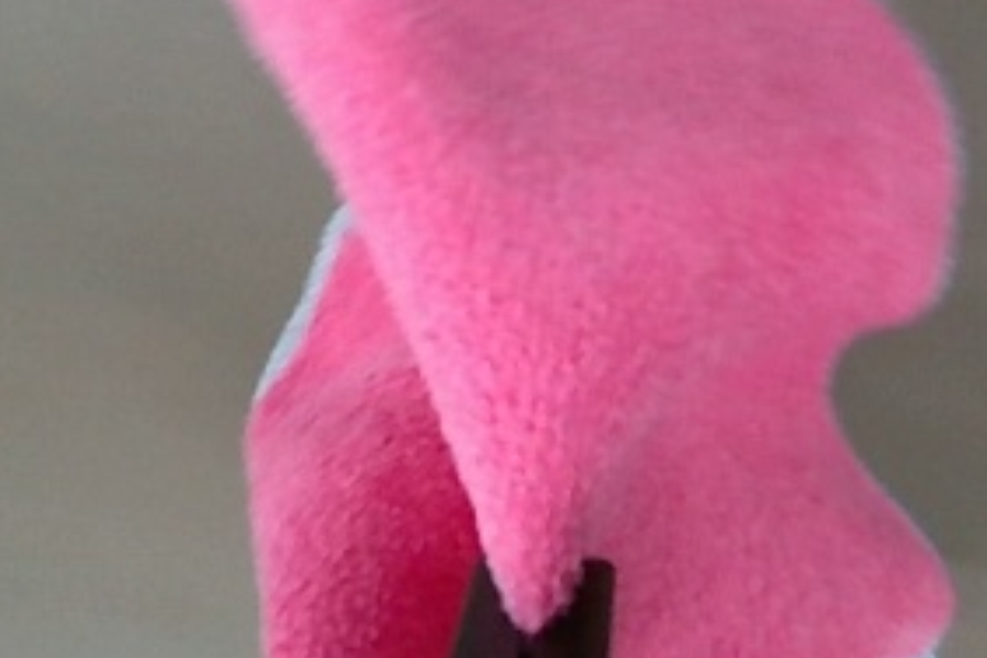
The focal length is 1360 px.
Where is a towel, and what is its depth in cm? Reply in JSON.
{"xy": [624, 127], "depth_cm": 16.8}
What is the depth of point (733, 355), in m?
0.168
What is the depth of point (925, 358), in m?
0.351
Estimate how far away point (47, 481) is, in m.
0.409
